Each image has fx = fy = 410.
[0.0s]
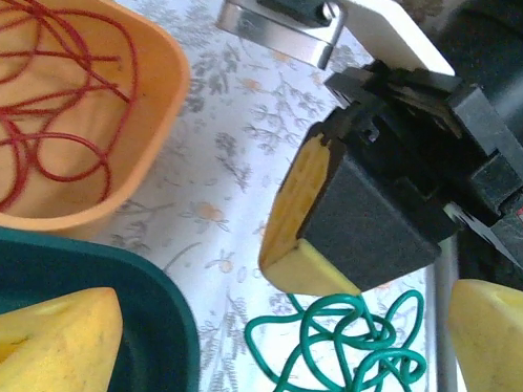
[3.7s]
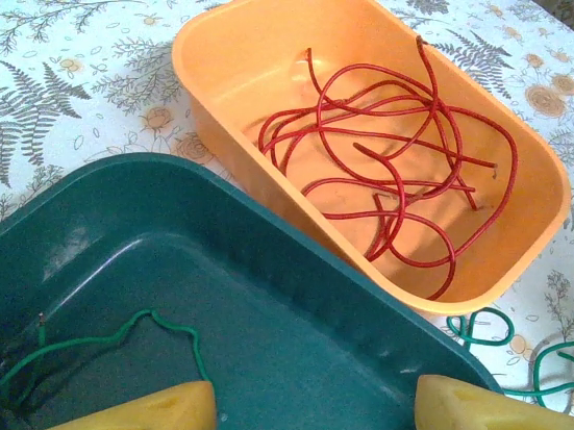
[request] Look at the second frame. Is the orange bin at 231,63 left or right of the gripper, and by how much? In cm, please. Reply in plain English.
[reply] Something like 5.7 centimetres left.
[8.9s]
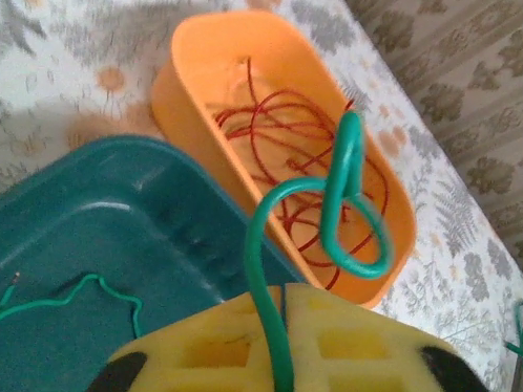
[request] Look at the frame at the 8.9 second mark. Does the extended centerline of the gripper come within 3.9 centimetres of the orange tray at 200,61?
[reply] No.
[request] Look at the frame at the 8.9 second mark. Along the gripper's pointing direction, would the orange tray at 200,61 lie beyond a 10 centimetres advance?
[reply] Yes.
